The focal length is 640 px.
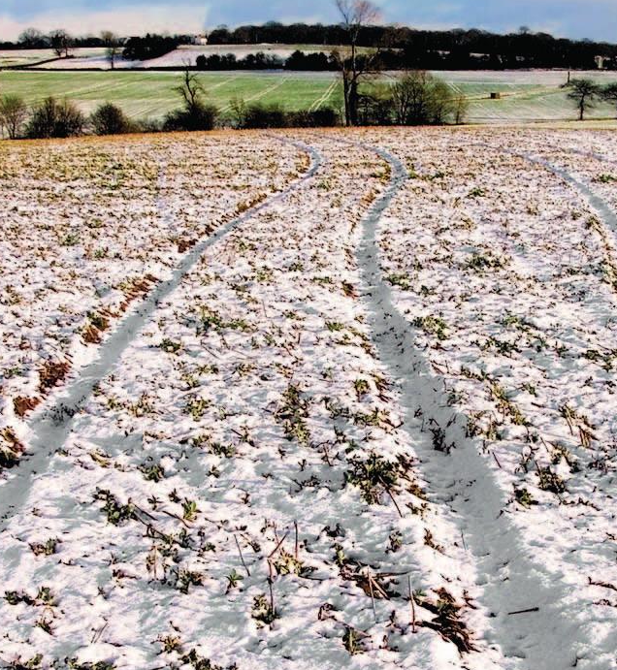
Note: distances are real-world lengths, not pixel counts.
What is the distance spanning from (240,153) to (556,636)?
1455 inches

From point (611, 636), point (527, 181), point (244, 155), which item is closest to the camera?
point (611, 636)

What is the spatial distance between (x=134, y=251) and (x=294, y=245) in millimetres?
4588

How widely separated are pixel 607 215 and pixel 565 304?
33.0ft

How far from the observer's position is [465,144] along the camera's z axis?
139 ft

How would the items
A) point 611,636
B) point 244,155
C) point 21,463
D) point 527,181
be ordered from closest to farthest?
point 611,636, point 21,463, point 527,181, point 244,155

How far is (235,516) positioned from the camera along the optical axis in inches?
299

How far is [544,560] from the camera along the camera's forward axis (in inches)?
263

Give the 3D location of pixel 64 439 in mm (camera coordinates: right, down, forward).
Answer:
(-3534, 1519, 9199)

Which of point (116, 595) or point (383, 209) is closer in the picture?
point (116, 595)

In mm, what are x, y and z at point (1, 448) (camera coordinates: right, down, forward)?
(-4353, 1610, 9007)

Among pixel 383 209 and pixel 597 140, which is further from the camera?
pixel 597 140

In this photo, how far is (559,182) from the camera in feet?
91.3

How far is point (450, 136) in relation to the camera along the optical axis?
161 ft

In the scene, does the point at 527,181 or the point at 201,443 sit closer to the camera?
the point at 201,443

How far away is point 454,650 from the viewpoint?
5756mm

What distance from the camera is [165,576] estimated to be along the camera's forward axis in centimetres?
670

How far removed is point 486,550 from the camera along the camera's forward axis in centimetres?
703

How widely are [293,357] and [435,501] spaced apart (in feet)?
14.8

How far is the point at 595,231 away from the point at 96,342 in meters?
15.3

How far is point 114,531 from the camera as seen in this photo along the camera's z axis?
24.1 feet

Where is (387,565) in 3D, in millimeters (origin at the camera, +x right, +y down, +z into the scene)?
(845, 2468, 6741)

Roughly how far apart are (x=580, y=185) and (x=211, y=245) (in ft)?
56.2
